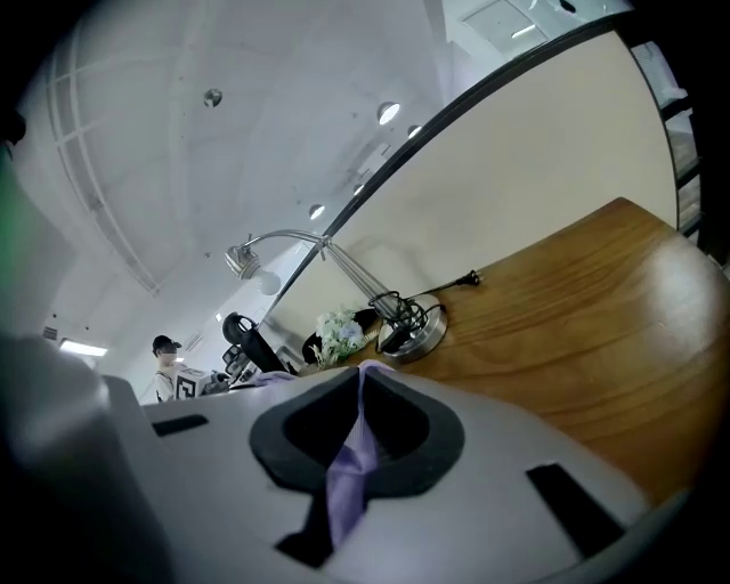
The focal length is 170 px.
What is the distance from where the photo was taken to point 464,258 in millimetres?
310

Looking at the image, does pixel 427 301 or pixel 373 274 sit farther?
pixel 373 274

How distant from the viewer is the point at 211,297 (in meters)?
3.431

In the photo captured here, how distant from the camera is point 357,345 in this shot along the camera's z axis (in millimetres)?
412

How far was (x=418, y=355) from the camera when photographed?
267 mm

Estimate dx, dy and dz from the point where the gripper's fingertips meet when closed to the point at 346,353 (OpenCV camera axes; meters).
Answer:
(-0.039, 0.123, 0.317)

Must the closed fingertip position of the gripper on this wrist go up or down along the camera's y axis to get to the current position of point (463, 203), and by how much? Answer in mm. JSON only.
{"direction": "up", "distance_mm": 192}

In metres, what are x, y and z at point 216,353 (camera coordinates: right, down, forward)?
(-3.804, 1.764, 3.453)

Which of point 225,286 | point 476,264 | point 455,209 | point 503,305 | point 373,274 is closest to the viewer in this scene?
point 503,305

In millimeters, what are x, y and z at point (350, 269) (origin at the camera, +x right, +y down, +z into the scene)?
(-22, -25, 286)

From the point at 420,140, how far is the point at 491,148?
4.47 inches

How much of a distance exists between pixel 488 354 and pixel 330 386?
8.28 inches

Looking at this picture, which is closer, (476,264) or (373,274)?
(476,264)

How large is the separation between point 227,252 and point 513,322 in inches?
19.28

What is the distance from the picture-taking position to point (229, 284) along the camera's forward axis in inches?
150.13

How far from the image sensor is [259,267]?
1.012 ft

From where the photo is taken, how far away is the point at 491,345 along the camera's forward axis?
0.191 m

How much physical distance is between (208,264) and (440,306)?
454.8 centimetres

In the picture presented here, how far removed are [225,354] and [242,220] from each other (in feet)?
9.374

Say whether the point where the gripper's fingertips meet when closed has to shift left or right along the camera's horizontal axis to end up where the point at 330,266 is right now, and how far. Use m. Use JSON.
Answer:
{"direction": "left", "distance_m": 0.090}

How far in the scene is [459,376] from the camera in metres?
0.194

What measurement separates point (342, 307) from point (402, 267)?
0.222 metres

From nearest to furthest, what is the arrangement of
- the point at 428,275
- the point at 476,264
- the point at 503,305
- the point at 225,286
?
1. the point at 503,305
2. the point at 476,264
3. the point at 428,275
4. the point at 225,286

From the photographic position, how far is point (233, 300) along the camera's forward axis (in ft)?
13.030

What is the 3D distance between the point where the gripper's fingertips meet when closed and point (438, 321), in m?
0.210

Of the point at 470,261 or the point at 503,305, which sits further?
the point at 470,261

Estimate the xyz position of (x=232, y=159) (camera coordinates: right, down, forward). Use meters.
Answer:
(-2.204, -2.104, 2.064)
